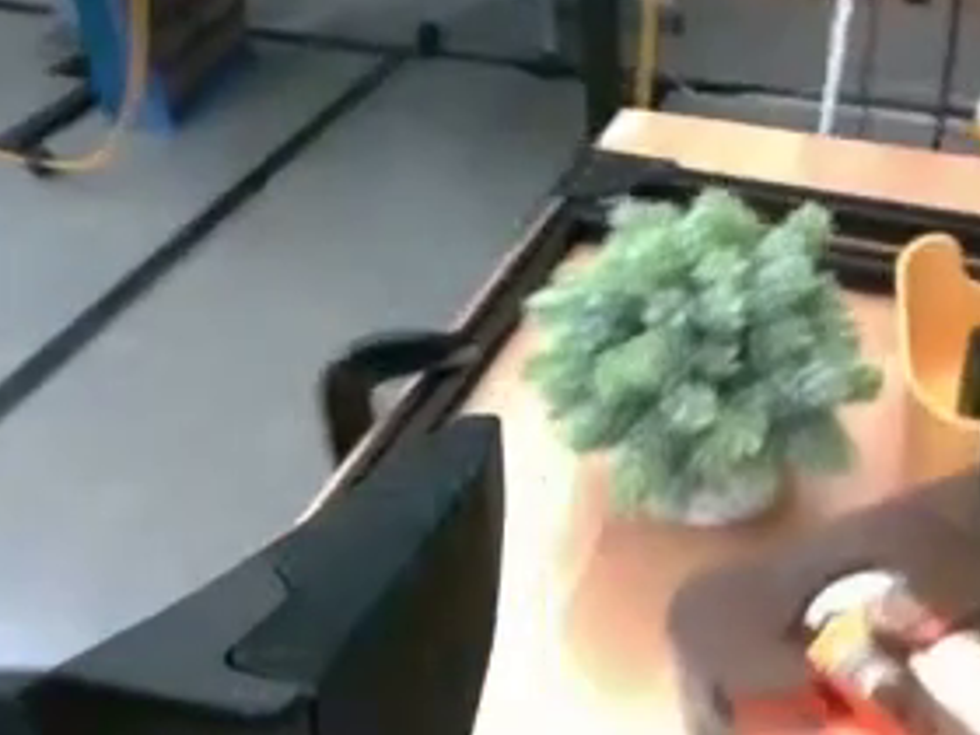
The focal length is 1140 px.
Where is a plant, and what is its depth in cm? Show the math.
Location: (698, 369)
Endpoints: (543, 394), (840, 301)
Span in pixels = sqrt((840 - 543)^2 + (394 - 301)^2) = 311 px
True span: about 12.9 cm
Depth = focal length * true span / span in pixels = 1140 * 12.9 / 311 = 47.3 cm
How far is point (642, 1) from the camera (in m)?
2.633
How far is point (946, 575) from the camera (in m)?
0.454
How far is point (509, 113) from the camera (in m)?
2.939
